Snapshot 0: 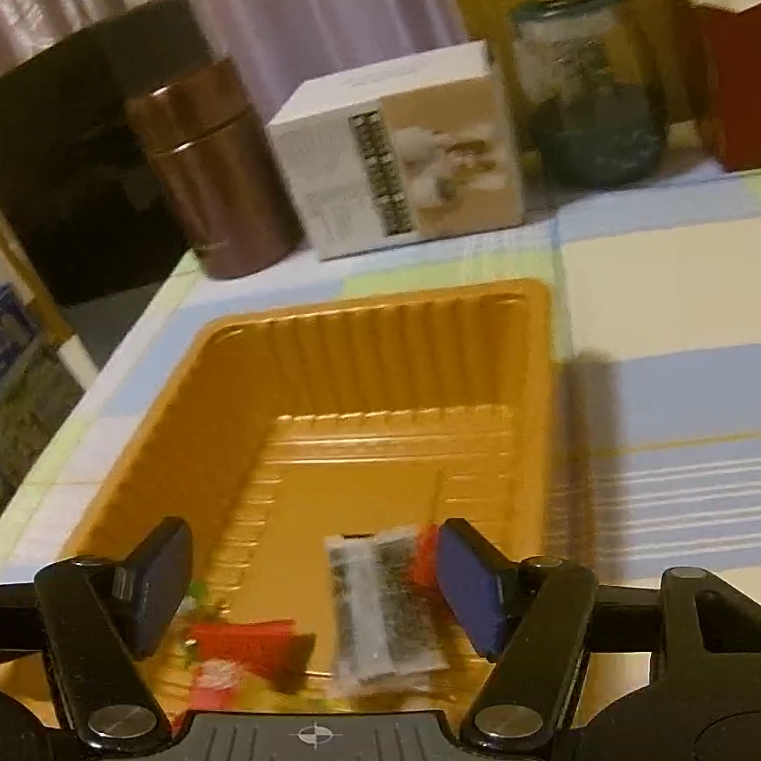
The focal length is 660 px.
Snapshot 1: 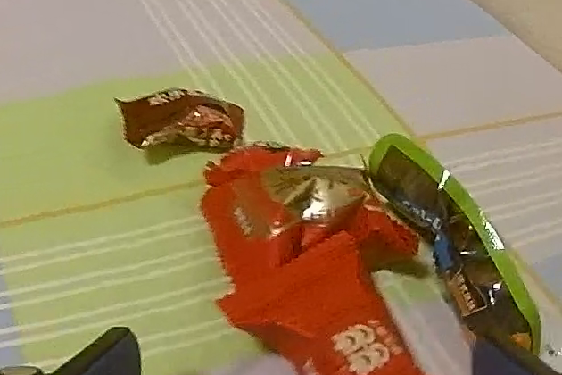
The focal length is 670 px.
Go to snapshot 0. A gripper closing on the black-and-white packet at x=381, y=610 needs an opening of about four centimetres.
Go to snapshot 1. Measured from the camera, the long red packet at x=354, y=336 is seventeen centimetres away.
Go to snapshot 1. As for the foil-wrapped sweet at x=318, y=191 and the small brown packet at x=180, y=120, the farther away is the small brown packet.
